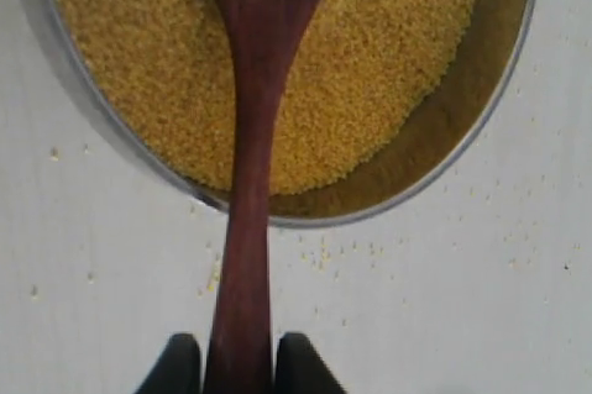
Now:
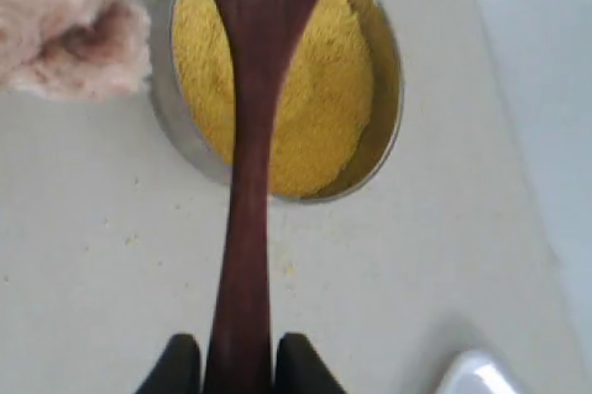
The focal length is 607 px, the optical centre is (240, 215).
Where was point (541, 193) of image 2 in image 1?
out of view
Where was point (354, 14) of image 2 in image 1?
out of view
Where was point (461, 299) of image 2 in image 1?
[472, 377]
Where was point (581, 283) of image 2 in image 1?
out of view
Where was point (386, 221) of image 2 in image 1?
[404, 246]
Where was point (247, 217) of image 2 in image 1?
moved
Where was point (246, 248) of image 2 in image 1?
moved
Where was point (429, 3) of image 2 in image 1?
out of view
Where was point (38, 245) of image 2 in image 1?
out of view
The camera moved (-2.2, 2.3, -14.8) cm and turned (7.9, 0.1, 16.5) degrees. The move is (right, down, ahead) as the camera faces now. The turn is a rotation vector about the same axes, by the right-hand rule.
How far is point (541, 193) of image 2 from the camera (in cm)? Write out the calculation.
Match in image 1: out of view, so can't triangulate
Depth ≈ 48.5 cm
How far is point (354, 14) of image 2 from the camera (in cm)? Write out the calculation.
Match in image 1: out of view, so can't triangulate
Depth ≈ 33.0 cm
